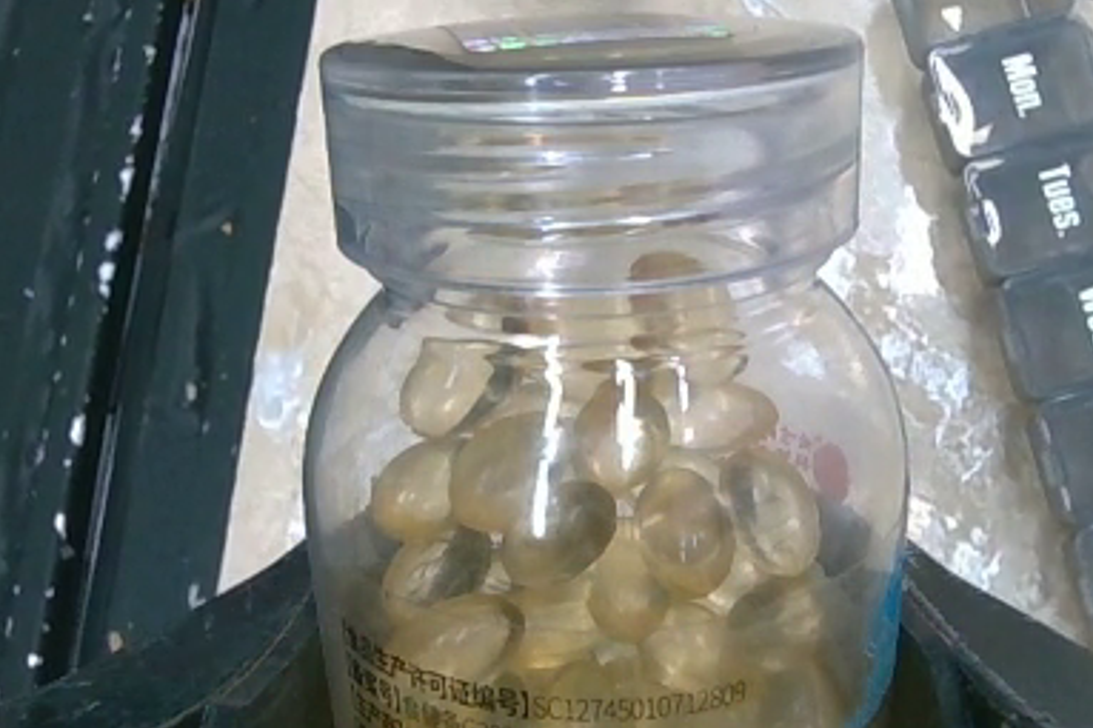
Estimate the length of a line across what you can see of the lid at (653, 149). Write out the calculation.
Physical size ≈ 3.5 cm
Endpoints: (330, 163), (858, 141)
Size in the image = √((858 − 330)² + (163 − 141)²) = 528 px
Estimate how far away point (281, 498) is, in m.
0.279
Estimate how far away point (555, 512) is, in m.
0.073
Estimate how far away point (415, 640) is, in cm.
7.9
